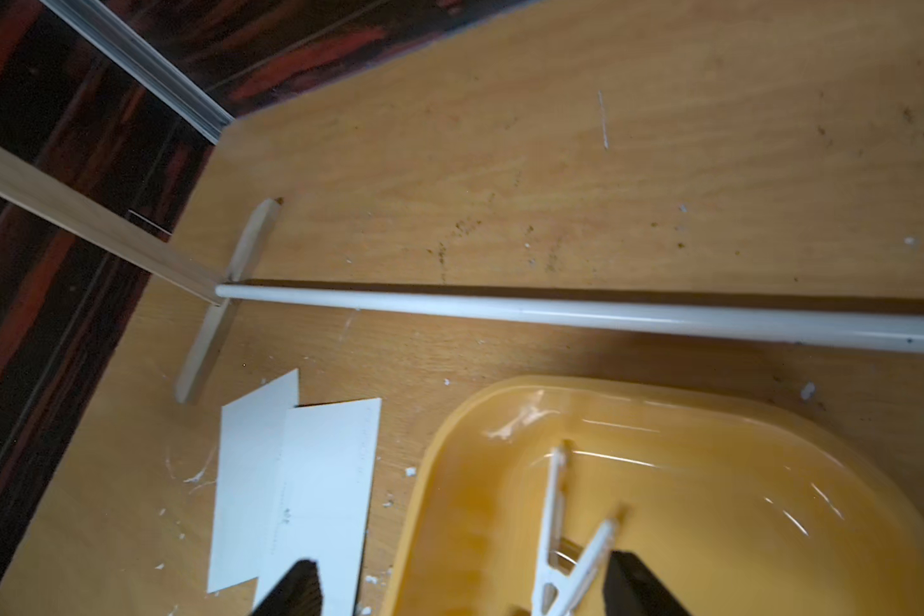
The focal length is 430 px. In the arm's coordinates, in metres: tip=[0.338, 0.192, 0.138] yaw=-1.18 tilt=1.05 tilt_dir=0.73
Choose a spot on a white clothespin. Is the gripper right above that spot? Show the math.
White clothespin: pixel (559, 587)
Spot straight below the gripper: (601, 584)
Gap right in the image ≈ -0.017 m
Gap up in the image ≈ -0.001 m
Image right, in the arm's axes = (cos(yaw), sin(yaw)) = (cos(-1.18), sin(-1.18)) = (0.381, -0.925)
Image up, in the arm's axes = (-sin(yaw), cos(yaw)) = (0.925, 0.381)
Move = gap right * image right + gap up * image up = -0.017 * (0.381, -0.925) + (-0.001) * (0.925, 0.381) = (-0.007, 0.015) m
Target = tip + move = (0.338, 0.192) + (-0.007, 0.015) = (0.331, 0.207) m
Length of the move = sqrt((-0.007)^2 + 0.015^2) = 0.017 m
Lined up (within 0.02 m)? 0.017 < 0.02, so yes
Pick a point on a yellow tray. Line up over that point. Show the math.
Yellow tray: pixel (780, 537)
Spot straight below the gripper: (601, 584)
Gap right in the image ≈ 0.071 m
Gap up in the image ≈ 0.015 m
Image right, in the arm's axes = (cos(yaw), sin(yaw)) = (cos(-1.18), sin(-1.18)) = (0.381, -0.925)
Image up, in the arm's axes = (-sin(yaw), cos(yaw)) = (0.925, 0.381)
Move = gap right * image right + gap up * image up = 0.071 * (0.381, -0.925) + 0.015 * (0.925, 0.381) = (0.041, -0.060) m
Target = tip + move = (0.338, 0.192) + (0.041, -0.060) = (0.379, 0.132) m
Length of the move = sqrt(0.041^2 + (-0.060)^2) = 0.073 m
Lined up before the move (within 0.02 m)? 0.073 >= 0.02, so no
